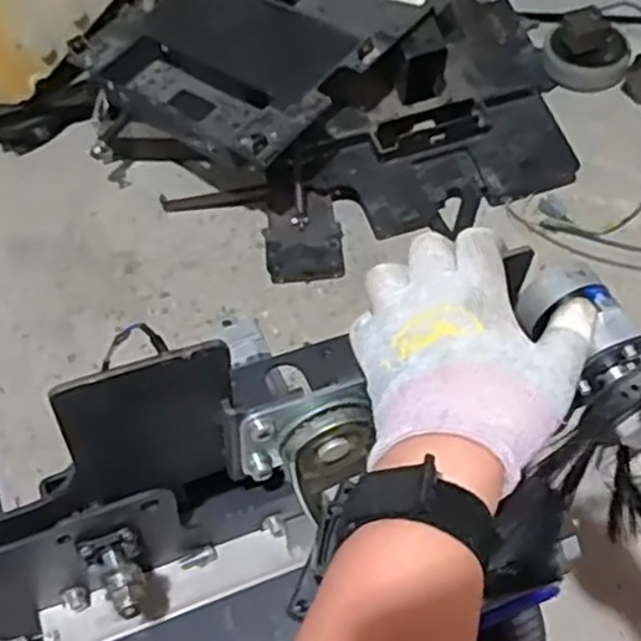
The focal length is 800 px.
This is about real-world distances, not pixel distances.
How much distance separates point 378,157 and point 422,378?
887 millimetres

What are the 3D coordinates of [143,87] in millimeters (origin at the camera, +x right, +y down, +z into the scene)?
(-265, -349, 1244)

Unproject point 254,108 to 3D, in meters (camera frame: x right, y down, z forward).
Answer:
(-0.093, -0.302, 1.176)

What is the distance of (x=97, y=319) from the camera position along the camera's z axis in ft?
3.749

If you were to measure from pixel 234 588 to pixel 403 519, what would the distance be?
0.228 m

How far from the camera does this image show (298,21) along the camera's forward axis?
116.3cm

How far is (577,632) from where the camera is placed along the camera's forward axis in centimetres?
85.0

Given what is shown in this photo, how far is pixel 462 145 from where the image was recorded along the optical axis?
122.1cm

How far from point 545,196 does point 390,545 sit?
1003mm

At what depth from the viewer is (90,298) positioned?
1154mm

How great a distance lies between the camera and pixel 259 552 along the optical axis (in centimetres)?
51.1

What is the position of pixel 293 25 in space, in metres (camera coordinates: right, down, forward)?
(-0.035, -0.417, 1.165)

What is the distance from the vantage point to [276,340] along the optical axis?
3.678 feet

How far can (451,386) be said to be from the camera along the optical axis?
351 millimetres

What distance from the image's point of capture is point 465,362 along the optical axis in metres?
0.360
